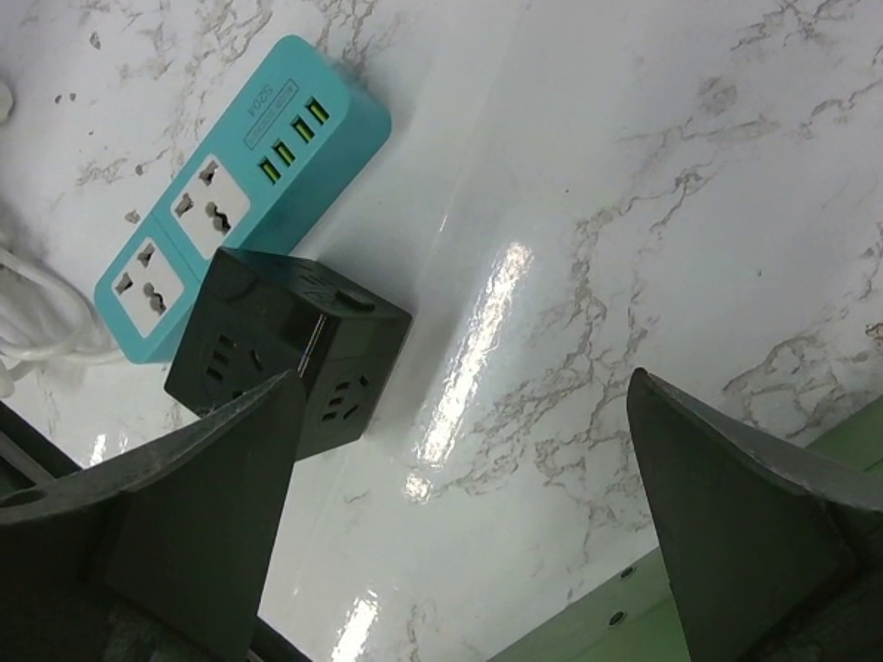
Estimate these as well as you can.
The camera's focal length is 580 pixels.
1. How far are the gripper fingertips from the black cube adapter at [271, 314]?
Measured from the fingertips, the black cube adapter at [271, 314] is 82 mm away.
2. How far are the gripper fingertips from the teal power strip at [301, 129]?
Measured from the fingertips, the teal power strip at [301, 129] is 136 mm away.
